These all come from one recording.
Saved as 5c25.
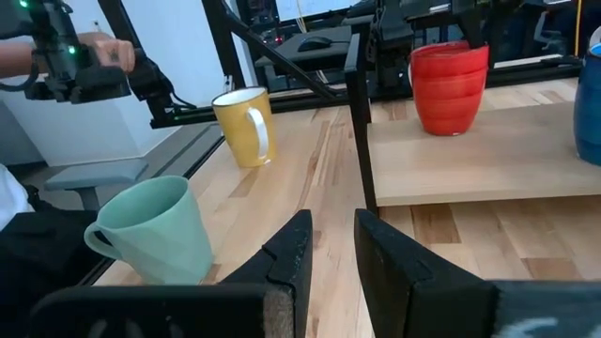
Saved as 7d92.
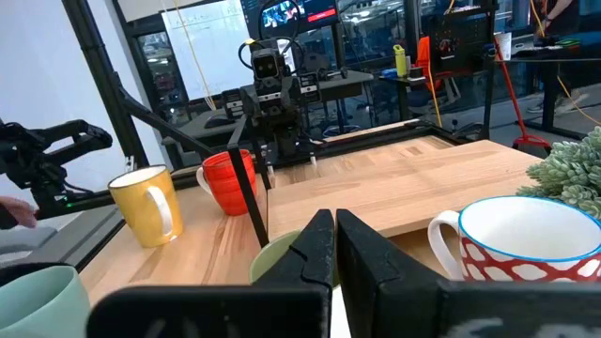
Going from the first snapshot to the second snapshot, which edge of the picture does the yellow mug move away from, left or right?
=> right
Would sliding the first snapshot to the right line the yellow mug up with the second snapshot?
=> no
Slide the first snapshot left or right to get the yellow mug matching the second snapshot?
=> left
